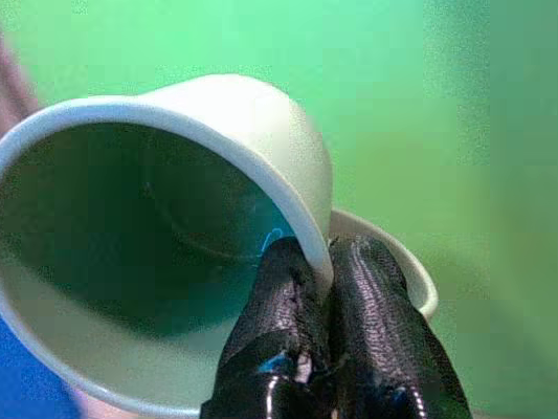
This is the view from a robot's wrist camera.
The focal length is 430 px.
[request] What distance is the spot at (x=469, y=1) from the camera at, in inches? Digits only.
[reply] 7.6
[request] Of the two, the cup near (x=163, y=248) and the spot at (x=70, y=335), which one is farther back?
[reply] cup near (x=163, y=248)
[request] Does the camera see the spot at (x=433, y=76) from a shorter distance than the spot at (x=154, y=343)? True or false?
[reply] False
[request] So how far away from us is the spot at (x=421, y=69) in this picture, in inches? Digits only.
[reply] 8.6
